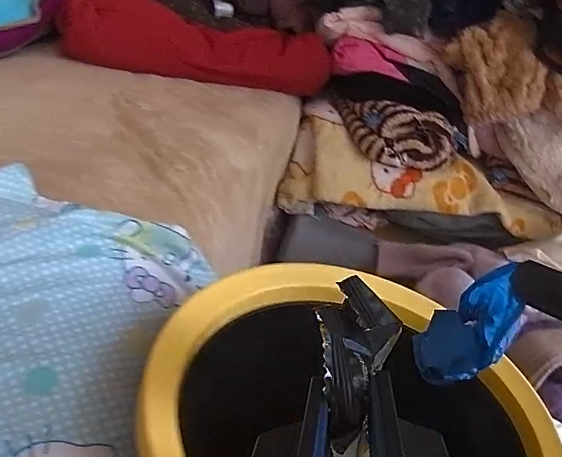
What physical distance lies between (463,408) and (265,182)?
46.9 centimetres

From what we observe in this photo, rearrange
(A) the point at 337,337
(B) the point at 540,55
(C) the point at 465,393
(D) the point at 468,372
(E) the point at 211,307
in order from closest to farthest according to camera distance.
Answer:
1. (A) the point at 337,337
2. (D) the point at 468,372
3. (E) the point at 211,307
4. (C) the point at 465,393
5. (B) the point at 540,55

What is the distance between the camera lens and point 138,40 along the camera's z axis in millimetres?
734

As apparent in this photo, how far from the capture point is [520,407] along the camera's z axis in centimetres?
28.9

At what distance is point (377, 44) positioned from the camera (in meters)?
0.847

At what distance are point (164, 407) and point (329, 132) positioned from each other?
72.8cm

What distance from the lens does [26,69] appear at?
2.187 ft

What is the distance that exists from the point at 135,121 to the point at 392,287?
39.7 cm

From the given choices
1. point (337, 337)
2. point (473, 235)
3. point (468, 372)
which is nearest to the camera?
point (337, 337)

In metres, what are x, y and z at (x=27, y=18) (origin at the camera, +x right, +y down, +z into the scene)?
(-0.452, -0.374, 0.689)

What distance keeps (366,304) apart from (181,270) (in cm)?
26.0

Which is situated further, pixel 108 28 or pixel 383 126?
pixel 383 126

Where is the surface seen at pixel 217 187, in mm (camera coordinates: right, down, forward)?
(-71, -46, 524)

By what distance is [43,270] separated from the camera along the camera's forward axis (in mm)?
293

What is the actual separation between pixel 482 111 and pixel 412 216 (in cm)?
24.2

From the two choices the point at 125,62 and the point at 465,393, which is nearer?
the point at 465,393

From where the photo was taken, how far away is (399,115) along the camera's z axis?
2.674ft

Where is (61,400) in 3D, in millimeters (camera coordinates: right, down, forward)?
(-124, 89, 229)

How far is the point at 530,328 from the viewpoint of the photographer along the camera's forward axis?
58.8 cm

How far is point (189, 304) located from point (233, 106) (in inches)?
19.84

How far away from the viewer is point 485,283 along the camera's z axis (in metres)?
0.231

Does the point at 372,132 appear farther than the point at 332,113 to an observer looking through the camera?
No

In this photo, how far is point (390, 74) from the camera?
850 millimetres
